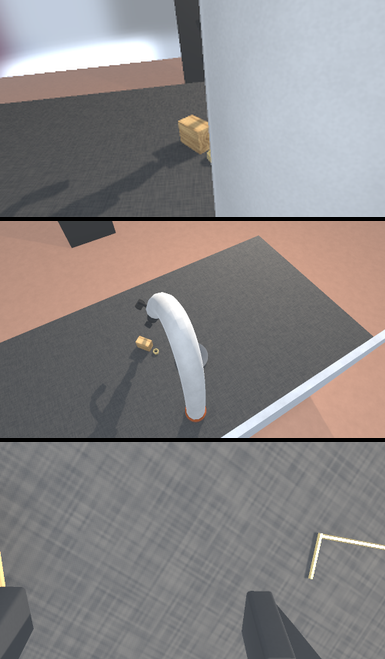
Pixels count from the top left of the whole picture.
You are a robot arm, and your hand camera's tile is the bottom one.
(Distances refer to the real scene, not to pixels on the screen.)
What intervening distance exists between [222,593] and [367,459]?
124 millimetres

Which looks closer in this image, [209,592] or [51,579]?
[51,579]

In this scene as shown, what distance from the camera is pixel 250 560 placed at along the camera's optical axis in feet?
0.78

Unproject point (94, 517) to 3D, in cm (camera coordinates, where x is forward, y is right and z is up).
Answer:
(21.3, -5.4, 1.8)

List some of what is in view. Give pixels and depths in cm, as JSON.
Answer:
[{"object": "hex key", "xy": [357, 543], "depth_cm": 24.8}]

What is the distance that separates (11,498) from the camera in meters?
0.20

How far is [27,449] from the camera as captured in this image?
0.662 ft

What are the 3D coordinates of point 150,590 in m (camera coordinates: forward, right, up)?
(0.226, -0.024, -0.023)

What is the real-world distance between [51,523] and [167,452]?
0.245 feet

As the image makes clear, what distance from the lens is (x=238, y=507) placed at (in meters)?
0.23

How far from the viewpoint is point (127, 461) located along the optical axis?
213 millimetres

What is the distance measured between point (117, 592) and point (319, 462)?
5.68 inches

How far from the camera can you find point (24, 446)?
0.20 m

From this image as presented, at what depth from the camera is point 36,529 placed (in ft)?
0.68

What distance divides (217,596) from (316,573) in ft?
0.22

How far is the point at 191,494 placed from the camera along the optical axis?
224mm
